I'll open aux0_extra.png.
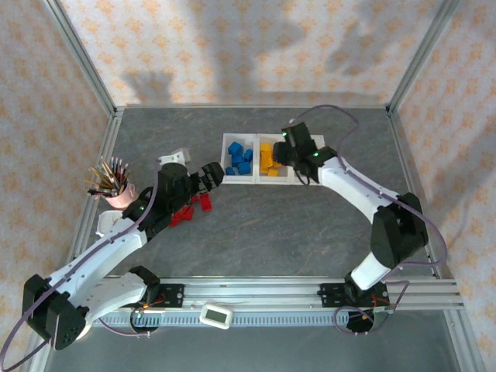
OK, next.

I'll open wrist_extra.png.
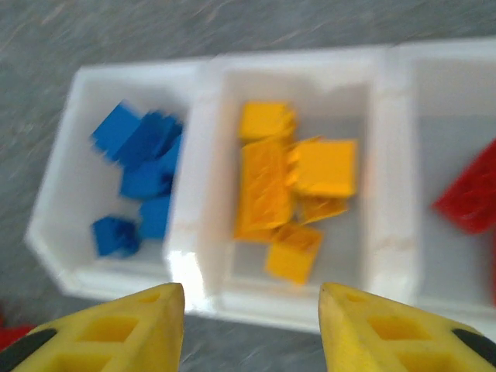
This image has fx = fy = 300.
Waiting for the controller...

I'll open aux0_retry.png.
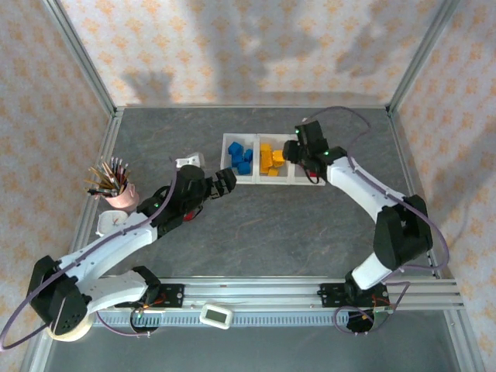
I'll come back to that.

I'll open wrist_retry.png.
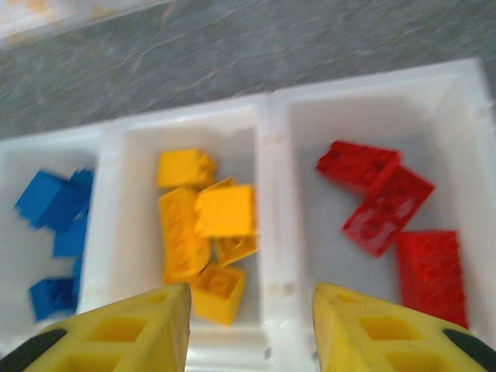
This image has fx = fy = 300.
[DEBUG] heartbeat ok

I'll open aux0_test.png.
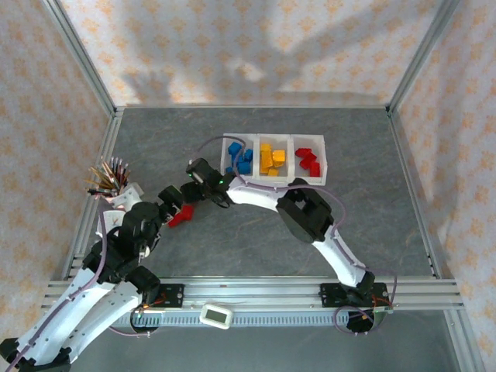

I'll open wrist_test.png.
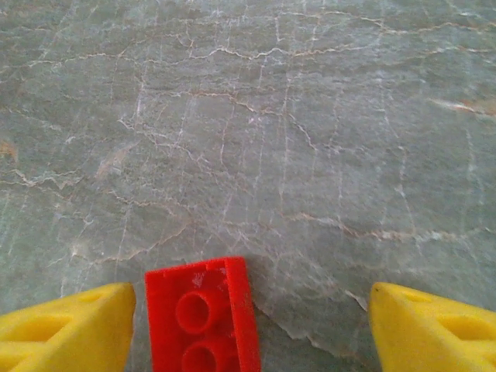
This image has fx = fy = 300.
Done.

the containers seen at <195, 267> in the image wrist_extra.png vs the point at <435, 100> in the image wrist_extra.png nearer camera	the containers seen at <195, 267> in the image wrist_extra.png
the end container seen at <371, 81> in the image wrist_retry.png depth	18.4 cm
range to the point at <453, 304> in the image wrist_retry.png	18.2 cm
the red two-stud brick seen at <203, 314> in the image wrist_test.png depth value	10.3 cm
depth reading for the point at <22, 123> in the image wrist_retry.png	37.5 cm
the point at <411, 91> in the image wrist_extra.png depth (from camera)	17.8 cm
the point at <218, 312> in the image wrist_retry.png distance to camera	22.0 cm
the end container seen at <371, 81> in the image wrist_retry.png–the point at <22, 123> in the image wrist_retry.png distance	40.7 cm
